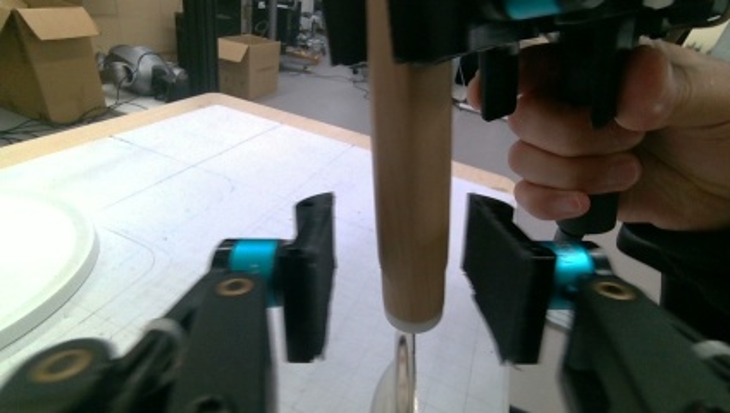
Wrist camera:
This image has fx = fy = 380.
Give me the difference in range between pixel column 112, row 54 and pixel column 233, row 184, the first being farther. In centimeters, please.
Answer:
177.7
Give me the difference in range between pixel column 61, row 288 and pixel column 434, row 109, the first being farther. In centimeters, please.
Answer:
16.0
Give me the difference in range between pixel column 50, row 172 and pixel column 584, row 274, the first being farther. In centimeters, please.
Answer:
30.4
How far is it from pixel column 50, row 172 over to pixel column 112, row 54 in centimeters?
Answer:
232.9
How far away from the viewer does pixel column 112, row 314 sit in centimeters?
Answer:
25.2
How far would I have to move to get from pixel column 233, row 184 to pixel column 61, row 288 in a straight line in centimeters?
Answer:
19.5
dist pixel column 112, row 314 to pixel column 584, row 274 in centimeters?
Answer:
28.5
